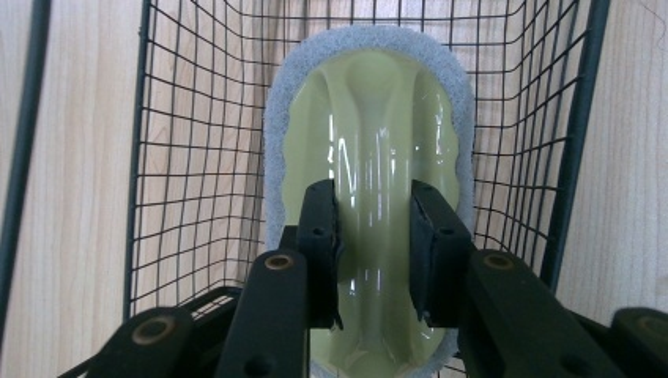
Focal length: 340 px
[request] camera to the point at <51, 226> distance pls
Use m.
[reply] approx. 0.262 meters
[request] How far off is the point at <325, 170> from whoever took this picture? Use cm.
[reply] approx. 10.0 centimeters
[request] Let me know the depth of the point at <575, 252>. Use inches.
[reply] approx. 6.3 inches
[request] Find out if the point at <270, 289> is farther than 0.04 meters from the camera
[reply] yes
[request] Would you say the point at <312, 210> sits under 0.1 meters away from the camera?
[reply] yes
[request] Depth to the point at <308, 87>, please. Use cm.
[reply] approx. 10.5 centimeters
